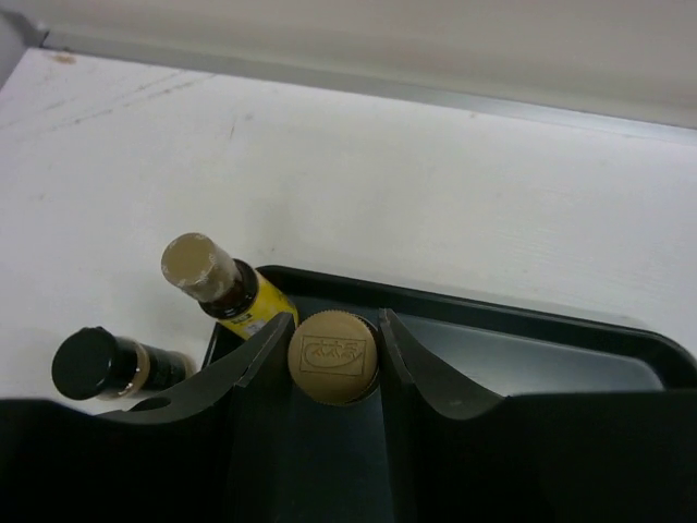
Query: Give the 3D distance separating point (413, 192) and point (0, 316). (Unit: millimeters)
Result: That's roughly 381 mm.
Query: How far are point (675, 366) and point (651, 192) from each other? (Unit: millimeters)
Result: roughly 145 mm
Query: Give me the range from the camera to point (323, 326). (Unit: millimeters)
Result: Around 118 mm.
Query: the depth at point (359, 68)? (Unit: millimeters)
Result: Point (359, 68) sits about 427 mm away.
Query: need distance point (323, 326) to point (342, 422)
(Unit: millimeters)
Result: I get 220 mm.
